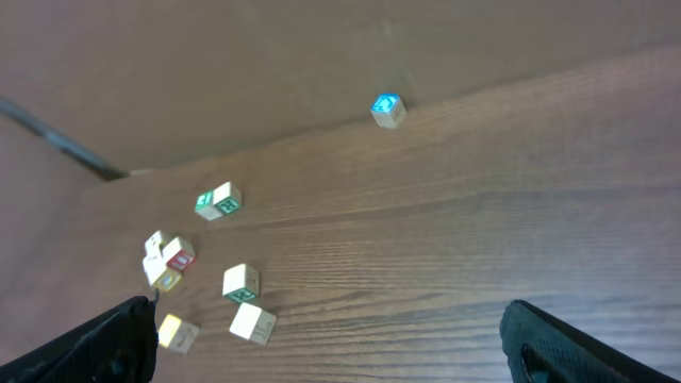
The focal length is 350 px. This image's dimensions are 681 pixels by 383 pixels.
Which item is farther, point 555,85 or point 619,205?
point 555,85

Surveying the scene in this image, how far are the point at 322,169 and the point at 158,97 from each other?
1.067ft

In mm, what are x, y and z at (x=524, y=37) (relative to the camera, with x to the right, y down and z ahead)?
(195, -159, 358)

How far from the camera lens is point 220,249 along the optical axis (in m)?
0.481

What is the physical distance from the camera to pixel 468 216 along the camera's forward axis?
33.1 centimetres

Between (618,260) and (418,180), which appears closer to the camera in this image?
(618,260)

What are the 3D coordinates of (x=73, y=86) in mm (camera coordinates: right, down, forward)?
(-470, -185, 611)

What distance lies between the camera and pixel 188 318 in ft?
1.421

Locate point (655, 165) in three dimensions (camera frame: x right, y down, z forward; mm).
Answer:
(259, -20, 277)

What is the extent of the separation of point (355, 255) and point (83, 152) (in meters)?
0.814

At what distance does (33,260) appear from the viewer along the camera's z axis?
2.554 ft

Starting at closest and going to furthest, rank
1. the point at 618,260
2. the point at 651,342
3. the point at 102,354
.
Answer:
the point at 102,354, the point at 651,342, the point at 618,260

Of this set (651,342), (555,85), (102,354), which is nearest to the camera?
(102,354)

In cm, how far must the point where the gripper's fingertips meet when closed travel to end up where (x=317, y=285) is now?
28.3

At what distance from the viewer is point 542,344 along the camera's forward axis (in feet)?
0.253

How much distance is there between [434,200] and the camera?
0.360 m

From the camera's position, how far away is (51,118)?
729 millimetres

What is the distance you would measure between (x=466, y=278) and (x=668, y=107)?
9.05 inches

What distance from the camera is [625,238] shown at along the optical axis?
0.259m

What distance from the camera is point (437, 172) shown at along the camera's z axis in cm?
37.7

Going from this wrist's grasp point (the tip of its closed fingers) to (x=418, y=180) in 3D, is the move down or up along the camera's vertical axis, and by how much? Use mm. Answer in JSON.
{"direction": "up", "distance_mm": 46}

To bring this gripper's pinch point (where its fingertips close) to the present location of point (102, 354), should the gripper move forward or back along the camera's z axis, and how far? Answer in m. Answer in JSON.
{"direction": "back", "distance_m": 0.021}

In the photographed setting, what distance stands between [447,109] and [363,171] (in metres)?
0.129

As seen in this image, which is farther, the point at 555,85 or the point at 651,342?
the point at 555,85

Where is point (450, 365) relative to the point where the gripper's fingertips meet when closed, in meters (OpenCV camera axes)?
(0.088, 0.102, 0.172)

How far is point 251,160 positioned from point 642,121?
49.5 centimetres

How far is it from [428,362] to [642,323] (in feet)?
0.481
